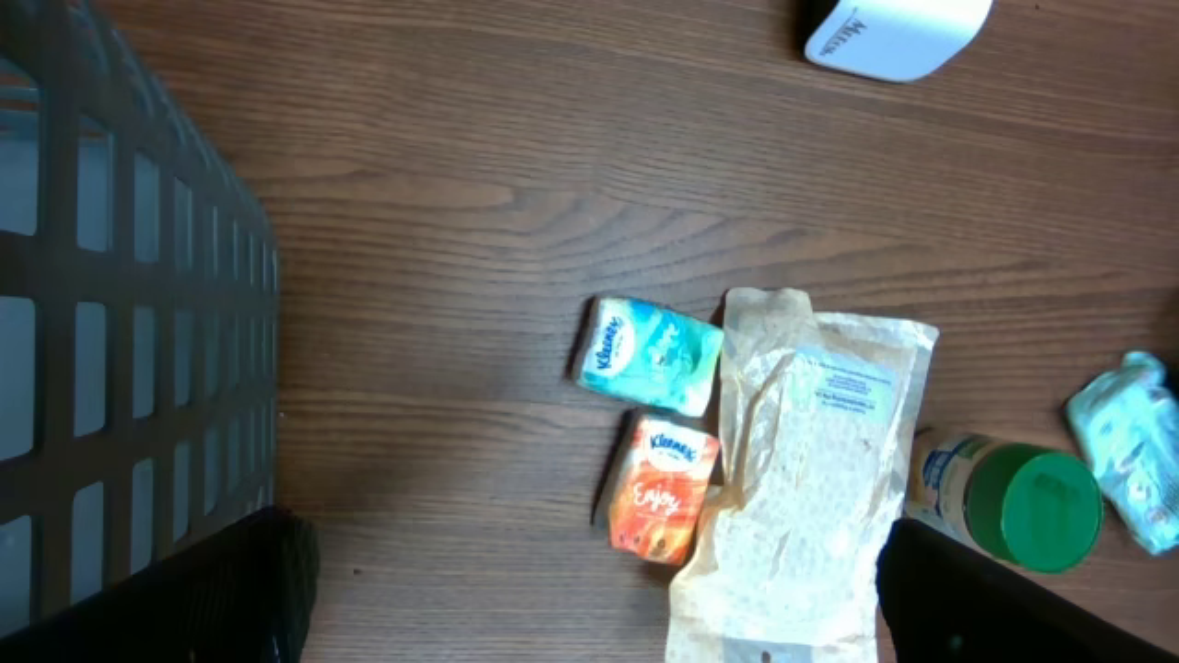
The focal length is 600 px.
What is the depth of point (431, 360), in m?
0.335
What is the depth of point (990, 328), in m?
0.408
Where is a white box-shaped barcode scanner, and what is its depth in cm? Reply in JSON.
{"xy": [887, 39], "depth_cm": 34.7}
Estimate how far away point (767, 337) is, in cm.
34.1
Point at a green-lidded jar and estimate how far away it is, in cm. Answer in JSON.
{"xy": [1004, 494], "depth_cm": 31.2}
